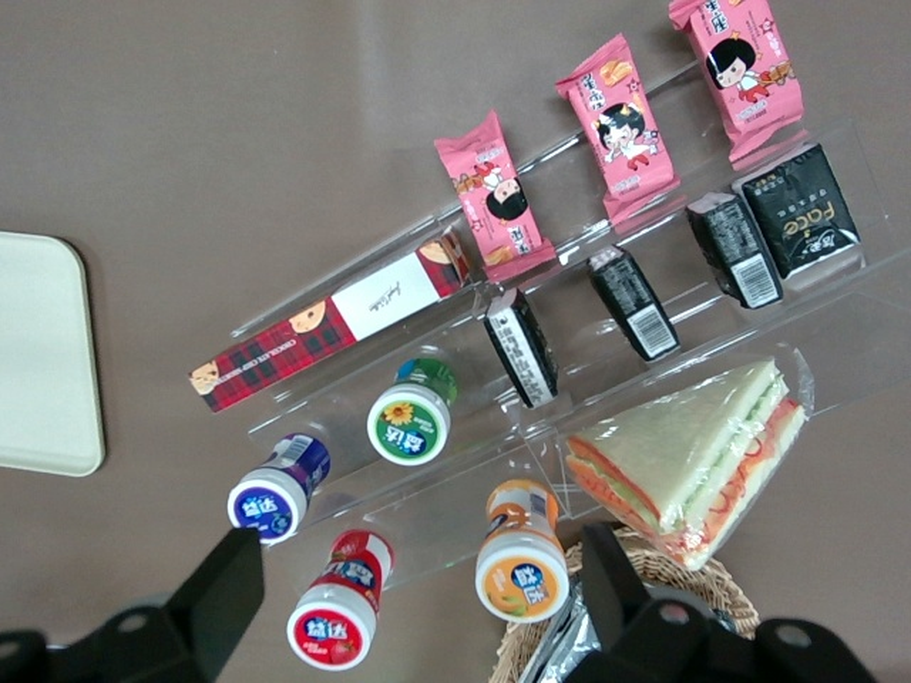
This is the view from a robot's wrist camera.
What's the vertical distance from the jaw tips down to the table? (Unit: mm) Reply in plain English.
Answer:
I'd estimate 374 mm.
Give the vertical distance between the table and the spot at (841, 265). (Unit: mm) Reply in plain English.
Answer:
It's 115 mm up.
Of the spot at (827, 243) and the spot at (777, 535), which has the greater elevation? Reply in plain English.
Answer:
The spot at (827, 243) is higher.
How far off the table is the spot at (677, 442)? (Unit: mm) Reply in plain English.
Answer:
It's 216 mm up.
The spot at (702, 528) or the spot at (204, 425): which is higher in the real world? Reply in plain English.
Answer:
It's the spot at (702, 528).
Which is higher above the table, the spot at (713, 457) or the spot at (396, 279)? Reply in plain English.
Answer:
It's the spot at (713, 457).
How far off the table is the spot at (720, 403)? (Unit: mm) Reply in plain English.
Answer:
It's 194 mm up.
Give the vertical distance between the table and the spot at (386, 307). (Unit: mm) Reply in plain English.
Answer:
It's 113 mm up.
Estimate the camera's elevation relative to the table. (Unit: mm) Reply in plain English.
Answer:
It's 507 mm up.
